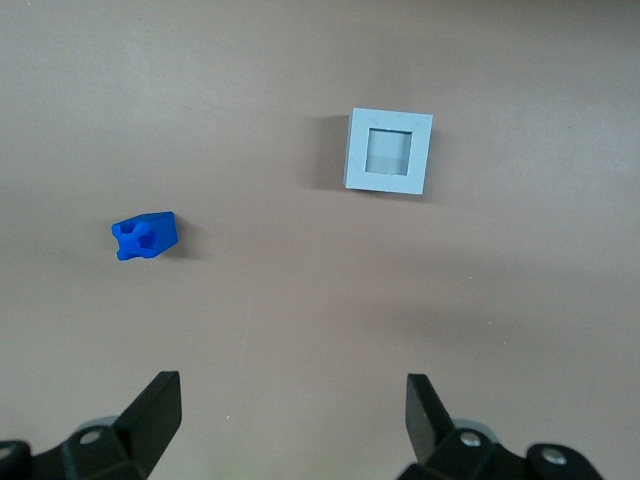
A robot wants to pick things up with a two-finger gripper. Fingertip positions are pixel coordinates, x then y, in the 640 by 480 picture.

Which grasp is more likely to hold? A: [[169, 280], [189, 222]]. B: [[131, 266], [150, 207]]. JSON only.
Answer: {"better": "B", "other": "misses"}

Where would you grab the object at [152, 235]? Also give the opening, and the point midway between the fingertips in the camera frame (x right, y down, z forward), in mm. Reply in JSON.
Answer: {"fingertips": [[133, 203], [149, 269]], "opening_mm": 87, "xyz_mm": [-231, -4, 486]}

